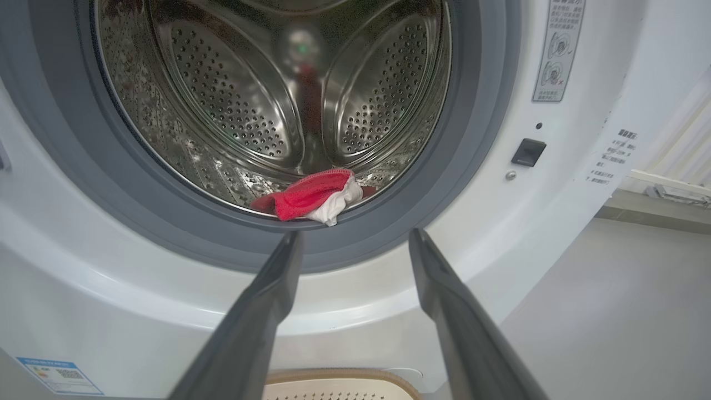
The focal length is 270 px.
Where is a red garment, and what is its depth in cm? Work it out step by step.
Position in the image: (304, 196)
Endpoints: (269, 212), (350, 175)
Apparent size = √((350 - 269)² + (212 - 175)²) = 89 px
Real size ≈ 10.3 cm
Distance from the camera = focal length · real size / apparent size = 270 · 10.3 / 89 = 31.2 cm
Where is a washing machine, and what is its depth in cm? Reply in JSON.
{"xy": [490, 104], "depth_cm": 18.9}
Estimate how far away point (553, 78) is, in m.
0.184
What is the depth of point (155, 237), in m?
0.226
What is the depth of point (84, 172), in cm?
18.6
